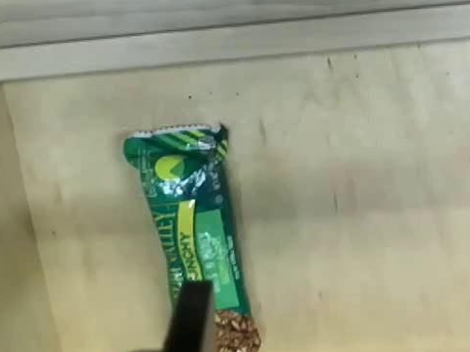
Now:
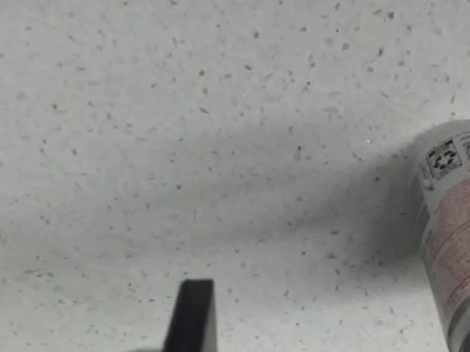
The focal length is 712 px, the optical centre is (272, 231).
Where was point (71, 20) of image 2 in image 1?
out of view
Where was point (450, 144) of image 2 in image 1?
out of view
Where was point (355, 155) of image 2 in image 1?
out of view
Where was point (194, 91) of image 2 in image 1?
out of view
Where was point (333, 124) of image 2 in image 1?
out of view
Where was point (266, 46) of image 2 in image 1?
out of view
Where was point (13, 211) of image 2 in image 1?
out of view
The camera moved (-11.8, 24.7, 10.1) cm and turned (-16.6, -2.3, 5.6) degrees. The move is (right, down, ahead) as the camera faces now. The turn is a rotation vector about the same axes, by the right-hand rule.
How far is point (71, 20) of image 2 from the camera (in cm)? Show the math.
Match in image 1: out of view, so can't triangulate
Depth ~ 26.3 cm
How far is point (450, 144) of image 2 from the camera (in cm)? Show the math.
Match in image 1: out of view, so can't triangulate
Depth ~ 27.5 cm
